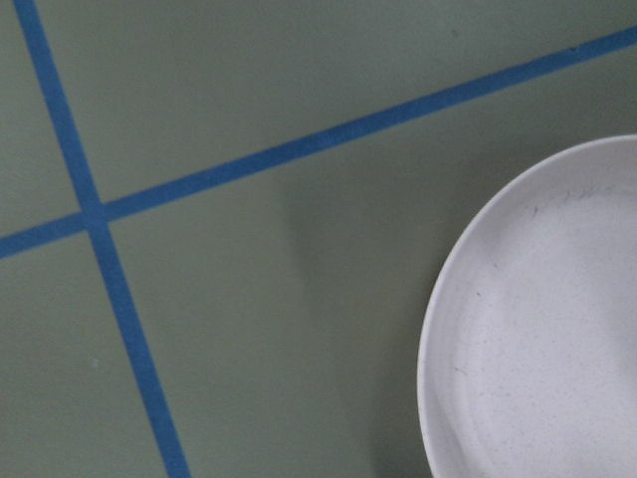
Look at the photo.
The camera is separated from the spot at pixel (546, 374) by 8.9 inches.
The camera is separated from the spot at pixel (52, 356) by 8.6 inches.
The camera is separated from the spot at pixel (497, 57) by 9.9 inches.
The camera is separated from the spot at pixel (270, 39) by 9.5 inches.
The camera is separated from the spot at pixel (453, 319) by 8.7 inches.
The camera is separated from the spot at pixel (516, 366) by 8.9 inches.
